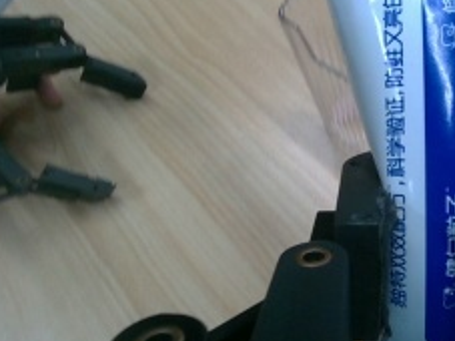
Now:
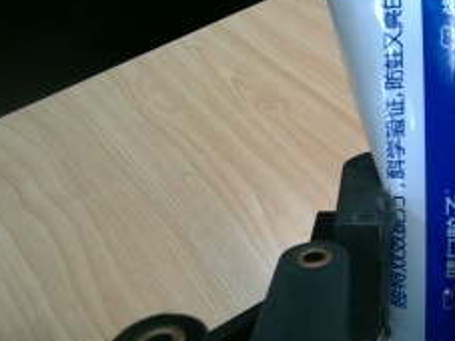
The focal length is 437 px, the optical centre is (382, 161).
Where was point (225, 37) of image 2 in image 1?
out of view
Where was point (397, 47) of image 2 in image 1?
moved
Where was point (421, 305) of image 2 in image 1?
moved
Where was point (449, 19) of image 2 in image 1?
moved
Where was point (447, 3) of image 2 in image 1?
moved
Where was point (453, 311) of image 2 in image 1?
on the gripper
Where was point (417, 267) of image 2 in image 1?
moved
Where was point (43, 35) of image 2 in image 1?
out of view
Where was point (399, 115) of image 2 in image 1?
moved
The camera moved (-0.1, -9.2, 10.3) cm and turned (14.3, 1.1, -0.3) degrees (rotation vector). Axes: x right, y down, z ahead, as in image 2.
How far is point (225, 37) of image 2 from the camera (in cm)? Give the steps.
Same point in image 1: out of view, so can't triangulate
Depth by eye ≈ 45.0 cm
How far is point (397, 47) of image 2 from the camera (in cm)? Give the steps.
Same point in image 1: it moved, so can't triangulate
Depth by eye ≈ 7.1 cm
